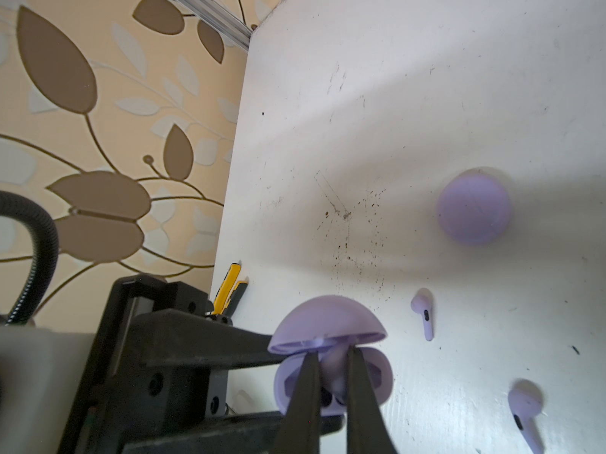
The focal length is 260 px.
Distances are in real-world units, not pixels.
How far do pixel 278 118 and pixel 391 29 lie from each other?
8.74 inches

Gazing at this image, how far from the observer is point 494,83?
0.615 ft

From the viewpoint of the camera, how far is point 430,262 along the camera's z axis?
8.12 inches

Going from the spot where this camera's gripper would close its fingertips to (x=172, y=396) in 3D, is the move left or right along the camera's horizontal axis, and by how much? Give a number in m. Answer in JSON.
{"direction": "left", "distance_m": 0.069}

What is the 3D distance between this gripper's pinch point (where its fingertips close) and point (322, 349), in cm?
0.6

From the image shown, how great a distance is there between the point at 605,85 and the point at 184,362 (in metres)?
0.276

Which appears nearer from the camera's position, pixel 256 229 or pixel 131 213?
pixel 256 229

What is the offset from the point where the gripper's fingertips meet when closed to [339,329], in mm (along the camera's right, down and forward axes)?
(4, -12, 0)

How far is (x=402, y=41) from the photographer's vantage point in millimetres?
267

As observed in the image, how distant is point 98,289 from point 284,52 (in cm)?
51.7

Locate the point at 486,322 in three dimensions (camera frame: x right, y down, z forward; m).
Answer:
(0.131, 0.064, 0.169)

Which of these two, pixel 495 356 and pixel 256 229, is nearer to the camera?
pixel 495 356

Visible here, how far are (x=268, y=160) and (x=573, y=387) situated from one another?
42.8 centimetres

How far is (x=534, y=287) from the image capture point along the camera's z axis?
0.496 feet

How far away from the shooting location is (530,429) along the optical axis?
0.141 metres

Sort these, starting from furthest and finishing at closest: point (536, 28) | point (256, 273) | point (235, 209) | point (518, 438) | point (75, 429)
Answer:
point (235, 209), point (256, 273), point (536, 28), point (518, 438), point (75, 429)

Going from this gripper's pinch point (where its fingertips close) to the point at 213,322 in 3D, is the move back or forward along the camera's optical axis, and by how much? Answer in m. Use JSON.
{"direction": "forward", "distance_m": 0.024}

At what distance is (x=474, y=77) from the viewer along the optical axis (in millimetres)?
200

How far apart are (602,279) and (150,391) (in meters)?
0.238

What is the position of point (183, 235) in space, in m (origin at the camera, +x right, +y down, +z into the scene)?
(-0.252, 0.016, 0.581)

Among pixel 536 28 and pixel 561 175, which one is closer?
pixel 561 175

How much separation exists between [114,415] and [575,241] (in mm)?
247

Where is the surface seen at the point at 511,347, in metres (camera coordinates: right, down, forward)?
(0.139, 0.075, 0.156)

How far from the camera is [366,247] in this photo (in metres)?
0.260

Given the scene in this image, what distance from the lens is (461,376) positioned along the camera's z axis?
0.176 meters

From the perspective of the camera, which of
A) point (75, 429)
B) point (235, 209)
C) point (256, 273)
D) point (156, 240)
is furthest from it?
point (156, 240)

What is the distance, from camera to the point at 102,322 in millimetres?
129
